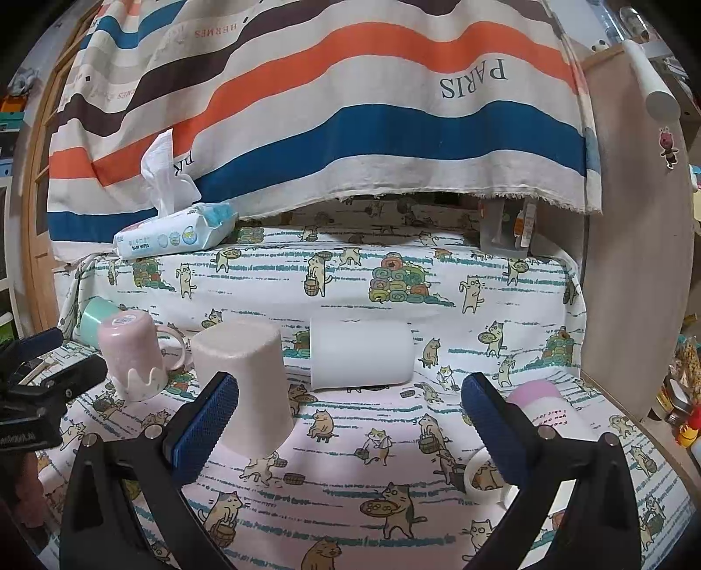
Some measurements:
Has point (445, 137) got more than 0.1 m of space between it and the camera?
yes
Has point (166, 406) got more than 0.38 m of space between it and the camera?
no
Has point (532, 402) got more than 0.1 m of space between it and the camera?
yes
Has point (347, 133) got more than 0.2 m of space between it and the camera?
yes
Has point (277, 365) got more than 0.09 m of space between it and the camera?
yes
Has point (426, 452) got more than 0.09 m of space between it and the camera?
yes
